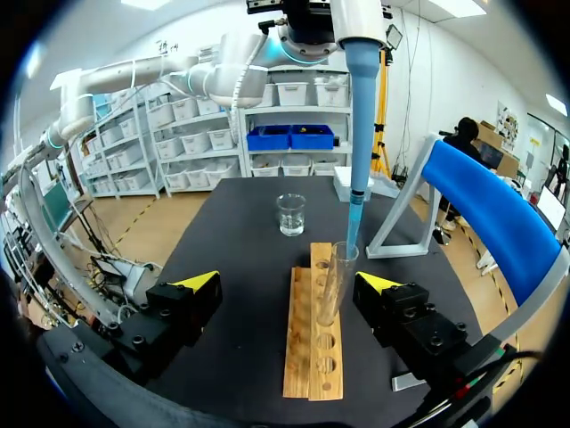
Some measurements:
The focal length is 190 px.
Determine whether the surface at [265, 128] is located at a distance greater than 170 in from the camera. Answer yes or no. no
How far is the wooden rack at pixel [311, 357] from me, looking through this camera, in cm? 15.6 cm
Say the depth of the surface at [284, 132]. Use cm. 197.3 cm
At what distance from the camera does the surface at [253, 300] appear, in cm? 30.5 cm
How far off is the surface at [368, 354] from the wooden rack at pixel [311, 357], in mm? 127 mm
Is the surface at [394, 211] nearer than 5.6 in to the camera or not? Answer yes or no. no
